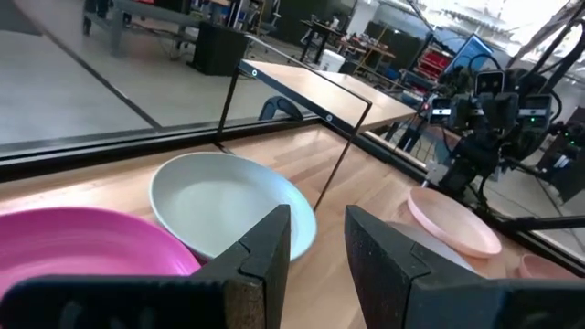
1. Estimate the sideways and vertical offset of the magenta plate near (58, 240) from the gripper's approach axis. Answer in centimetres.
It's 20.1 centimetres left and 8.1 centimetres down.
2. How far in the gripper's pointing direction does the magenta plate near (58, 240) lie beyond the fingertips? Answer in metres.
Close to 0.104 metres.
